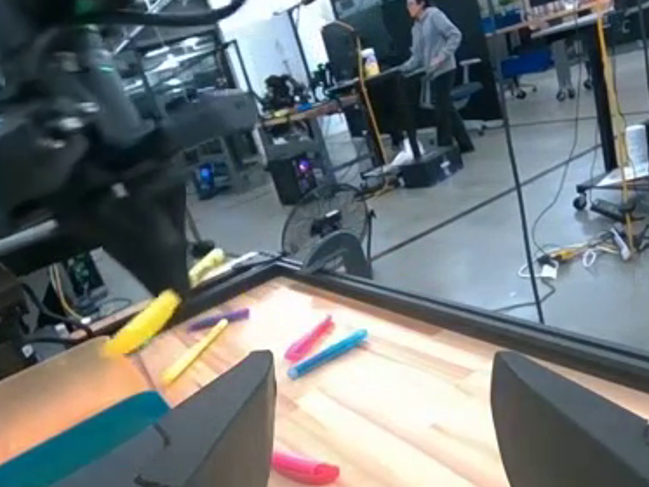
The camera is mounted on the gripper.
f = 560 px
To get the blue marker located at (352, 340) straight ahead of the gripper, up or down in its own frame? down
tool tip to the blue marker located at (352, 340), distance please 442 millimetres
